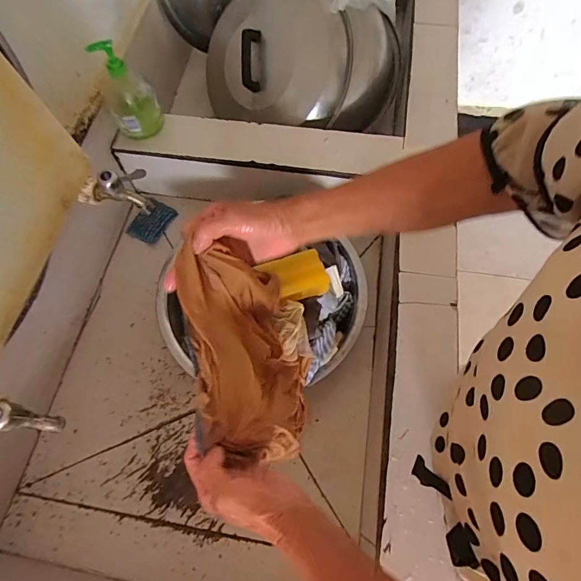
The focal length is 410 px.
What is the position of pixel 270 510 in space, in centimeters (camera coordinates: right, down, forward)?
(-1.7, 18.9, 34.9)

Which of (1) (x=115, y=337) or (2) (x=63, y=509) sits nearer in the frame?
(2) (x=63, y=509)

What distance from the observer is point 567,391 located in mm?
201

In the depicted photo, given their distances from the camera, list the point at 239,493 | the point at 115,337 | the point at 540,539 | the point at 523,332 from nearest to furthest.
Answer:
the point at 540,539 → the point at 523,332 → the point at 239,493 → the point at 115,337

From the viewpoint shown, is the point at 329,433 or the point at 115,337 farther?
the point at 115,337

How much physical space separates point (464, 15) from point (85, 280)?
135.1cm

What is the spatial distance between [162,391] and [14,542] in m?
0.299

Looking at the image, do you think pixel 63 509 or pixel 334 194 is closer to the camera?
pixel 334 194

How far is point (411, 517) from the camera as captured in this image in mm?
508

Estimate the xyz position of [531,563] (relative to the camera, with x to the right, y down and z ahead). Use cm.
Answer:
(11.6, 13.1, 19.5)

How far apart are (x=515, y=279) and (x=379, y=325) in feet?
2.954

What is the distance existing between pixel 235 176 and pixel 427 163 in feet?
1.609

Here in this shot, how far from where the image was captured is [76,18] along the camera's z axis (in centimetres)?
71.5

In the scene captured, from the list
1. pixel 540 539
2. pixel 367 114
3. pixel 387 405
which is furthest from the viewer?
pixel 367 114

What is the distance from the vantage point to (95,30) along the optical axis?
0.743 m

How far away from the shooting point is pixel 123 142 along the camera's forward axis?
76.7 centimetres

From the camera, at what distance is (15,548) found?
2.002ft

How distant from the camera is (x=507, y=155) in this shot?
1.061ft

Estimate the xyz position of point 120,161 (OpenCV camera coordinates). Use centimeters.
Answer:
(-33.1, -25.1, 79.0)

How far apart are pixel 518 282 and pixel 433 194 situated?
1.227 m

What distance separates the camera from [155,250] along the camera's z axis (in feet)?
2.762

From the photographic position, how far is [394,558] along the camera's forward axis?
0.492m

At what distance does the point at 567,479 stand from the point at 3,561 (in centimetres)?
73.6
